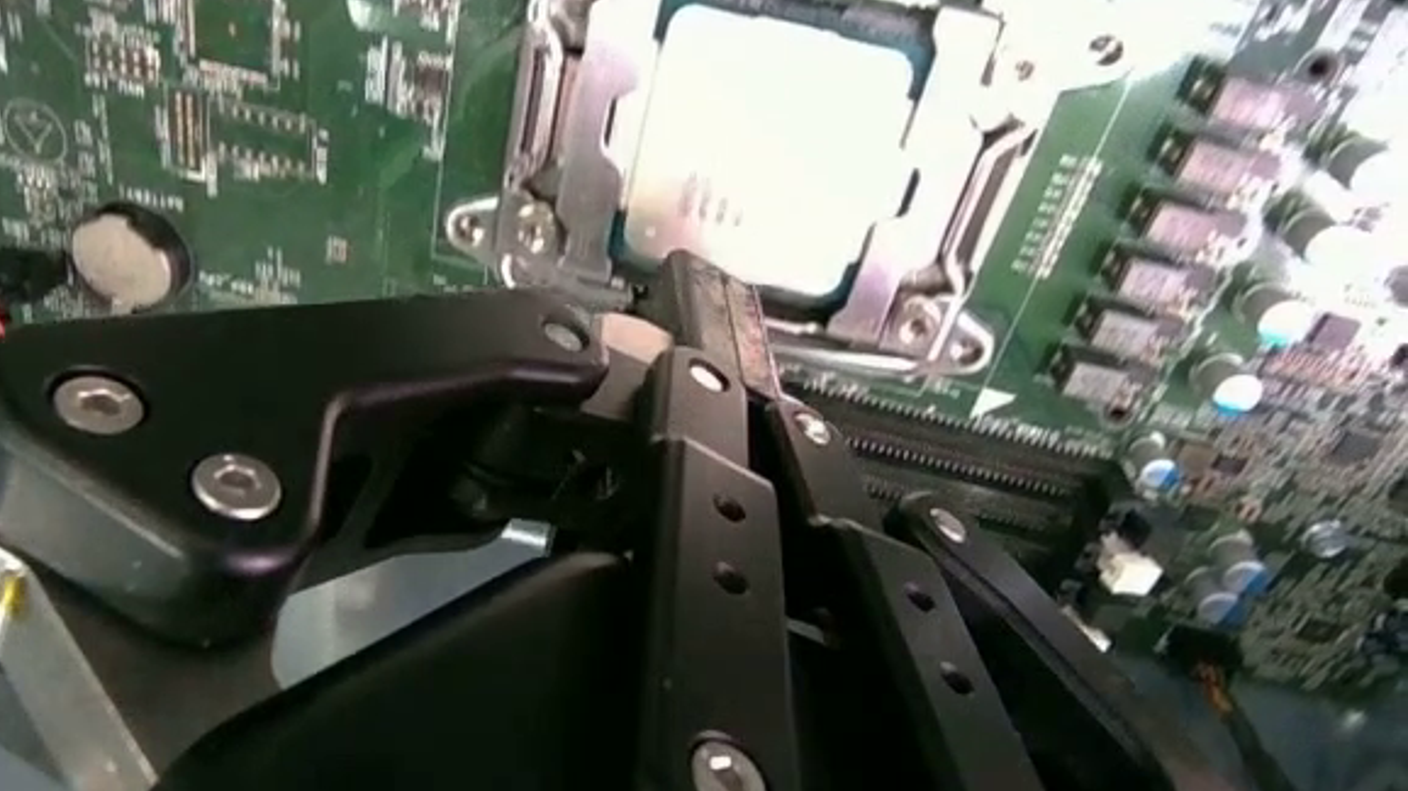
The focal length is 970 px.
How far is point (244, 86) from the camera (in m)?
0.172
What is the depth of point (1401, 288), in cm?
16.3
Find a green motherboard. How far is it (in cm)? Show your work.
Pixel: (264, 23)
Edges: (18, 247), (1392, 247)
Span in the image = 1392 - 18 = 1374 px
True span ≈ 25.5 cm
Distance = focal length · true span / span in the image = 970 · 25.5 / 1374 = 18.0 cm
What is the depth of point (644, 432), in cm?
10.9
